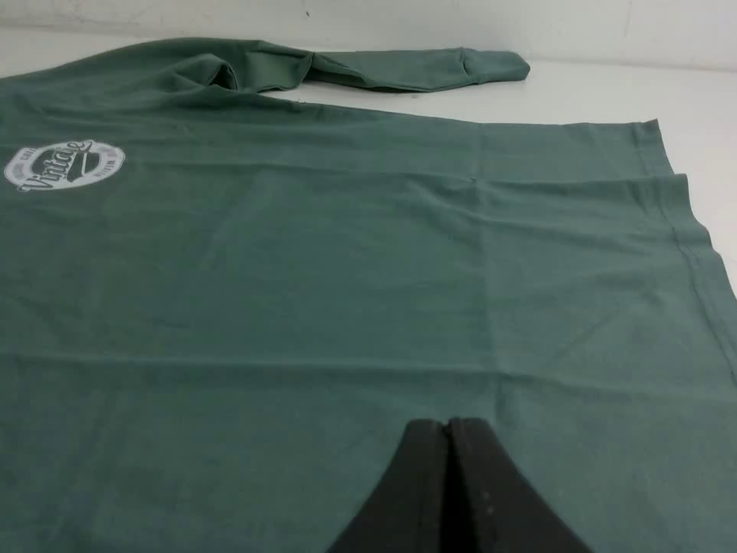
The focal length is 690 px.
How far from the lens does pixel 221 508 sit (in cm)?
28.5

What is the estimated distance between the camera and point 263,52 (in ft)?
2.293

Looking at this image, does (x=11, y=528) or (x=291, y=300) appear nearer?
(x=11, y=528)

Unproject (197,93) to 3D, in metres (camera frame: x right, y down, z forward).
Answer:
(-0.149, -0.161, 0.632)

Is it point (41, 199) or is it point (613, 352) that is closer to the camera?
point (613, 352)

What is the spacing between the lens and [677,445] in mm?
304

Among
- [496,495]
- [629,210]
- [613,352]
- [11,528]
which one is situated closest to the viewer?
[496,495]

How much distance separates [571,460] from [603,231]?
20.2cm

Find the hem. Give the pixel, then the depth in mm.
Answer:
(718, 306), 386 mm

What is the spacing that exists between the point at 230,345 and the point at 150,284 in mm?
77

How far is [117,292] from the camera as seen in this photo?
1.332 feet

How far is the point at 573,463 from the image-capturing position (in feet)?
0.973

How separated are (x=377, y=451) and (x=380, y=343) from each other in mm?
72

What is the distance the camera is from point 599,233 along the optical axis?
0.451 metres

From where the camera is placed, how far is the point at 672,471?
292 mm

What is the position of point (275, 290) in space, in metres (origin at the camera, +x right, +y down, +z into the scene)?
(-0.053, 0.008, 0.406)

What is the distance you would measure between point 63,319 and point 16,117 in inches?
12.08

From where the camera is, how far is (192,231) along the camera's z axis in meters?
0.459
